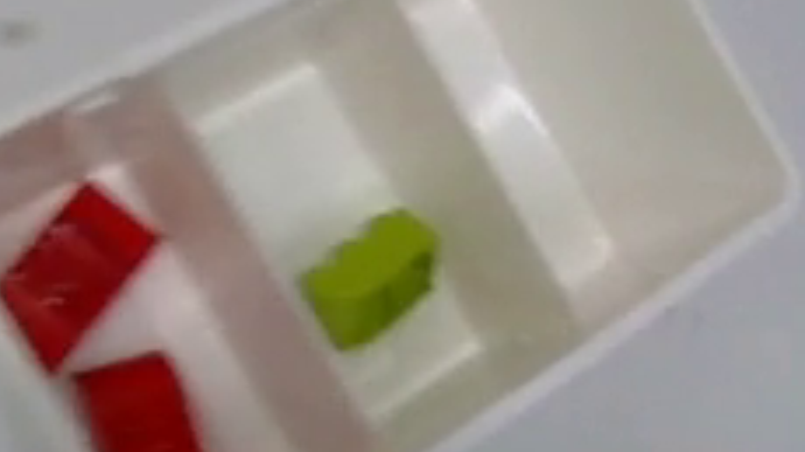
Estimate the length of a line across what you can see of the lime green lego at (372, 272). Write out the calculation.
Physical size ≈ 3.0 cm
Endpoints: (349, 242), (402, 312)
Apparent size = √((402 − 349)² + (312 − 242)²) = 88 px
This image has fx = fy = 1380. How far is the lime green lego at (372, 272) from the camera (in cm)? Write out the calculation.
Distance = focal length × physical size ÷ apparent size = 1380 × 3.0 ÷ 88 = 47.0 cm
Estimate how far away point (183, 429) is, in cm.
43.4
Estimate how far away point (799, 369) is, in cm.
57.8
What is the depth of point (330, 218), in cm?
49.5
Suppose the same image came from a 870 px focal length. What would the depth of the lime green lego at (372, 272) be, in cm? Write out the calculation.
Distance = focal length × physical size ÷ apparent size = 870 × 3.0 ÷ 88 = 29.7 cm
